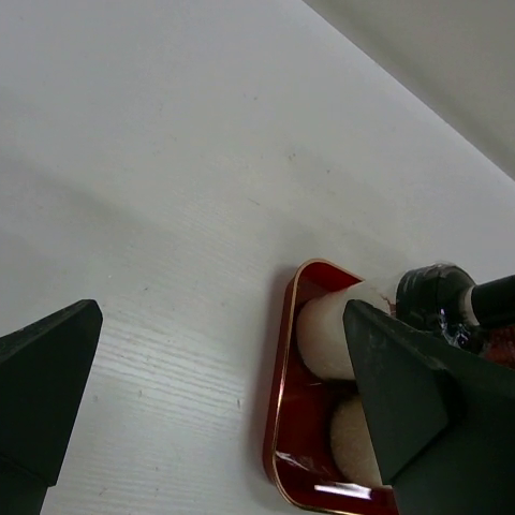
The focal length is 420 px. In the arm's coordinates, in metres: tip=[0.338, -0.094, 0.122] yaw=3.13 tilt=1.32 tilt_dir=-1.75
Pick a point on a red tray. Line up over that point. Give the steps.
Red tray: at (297, 458)
Spot straight below the gripper: (119, 355)
Offset right in the image: about 0.126 m
Offset up in the image: about -0.058 m
Image right, in the arm's axes = (cos(yaw), sin(yaw)) = (cos(3.13), sin(3.13)) = (-1.000, 0.012)
Image up, in the arm's axes = (-sin(yaw), cos(yaw)) = (-0.012, -1.000)
Move = offset right * image right + offset up * image up = 0.126 * (-1.000, 0.012) + (-0.058) * (-0.012, -1.000) = (-0.125, 0.060) m
New position = tip + move = (0.338, -0.094) + (-0.125, 0.060) = (0.213, -0.034) m
Length of the move = sqrt((-0.125)^2 + 0.060^2) = 0.139 m
Lined up before the move (within 0.02 m)? 0.139 >= 0.02, so no
